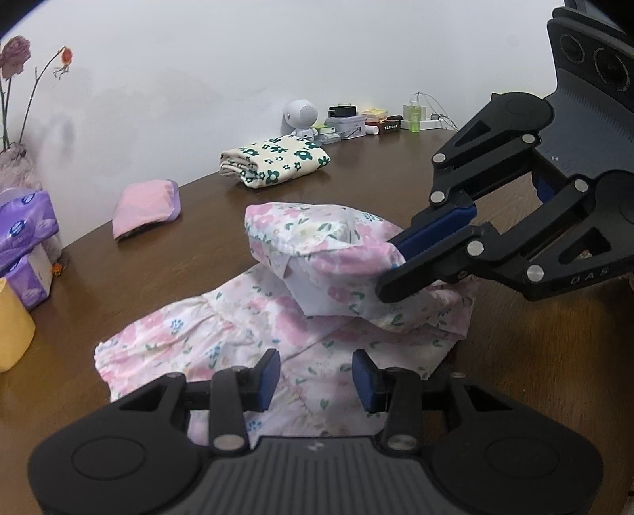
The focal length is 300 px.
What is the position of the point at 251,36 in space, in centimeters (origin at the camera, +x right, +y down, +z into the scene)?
(-15.8, -60.6, 50.9)

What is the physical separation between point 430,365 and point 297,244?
4.28 inches

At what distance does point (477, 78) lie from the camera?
109.7 cm

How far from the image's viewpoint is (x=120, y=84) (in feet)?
1.283

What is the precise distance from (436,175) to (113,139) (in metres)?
0.620

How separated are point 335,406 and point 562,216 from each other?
0.479 feet

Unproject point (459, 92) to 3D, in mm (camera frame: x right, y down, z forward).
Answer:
(752, -1010, 1158)

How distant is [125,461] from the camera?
0.043 metres

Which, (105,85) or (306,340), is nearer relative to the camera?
(306,340)

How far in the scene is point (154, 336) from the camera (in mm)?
178

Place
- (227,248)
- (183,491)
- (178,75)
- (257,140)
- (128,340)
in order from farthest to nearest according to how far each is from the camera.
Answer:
(257,140) → (178,75) → (227,248) → (128,340) → (183,491)

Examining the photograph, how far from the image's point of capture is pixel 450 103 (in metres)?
1.145

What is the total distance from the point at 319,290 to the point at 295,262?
2.1cm

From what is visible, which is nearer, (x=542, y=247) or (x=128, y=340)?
(x=542, y=247)

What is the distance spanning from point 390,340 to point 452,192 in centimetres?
9.8

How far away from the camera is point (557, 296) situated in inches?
8.01

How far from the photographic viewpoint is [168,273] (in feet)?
0.971

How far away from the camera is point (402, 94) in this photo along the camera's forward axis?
3.014ft

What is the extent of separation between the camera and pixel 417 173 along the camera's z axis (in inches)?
18.64

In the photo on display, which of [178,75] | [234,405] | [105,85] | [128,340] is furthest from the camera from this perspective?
[178,75]

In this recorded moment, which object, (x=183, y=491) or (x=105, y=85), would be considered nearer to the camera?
(x=183, y=491)

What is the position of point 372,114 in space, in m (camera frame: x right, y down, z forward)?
(0.181, -0.550, 0.817)

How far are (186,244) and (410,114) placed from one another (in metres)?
0.852
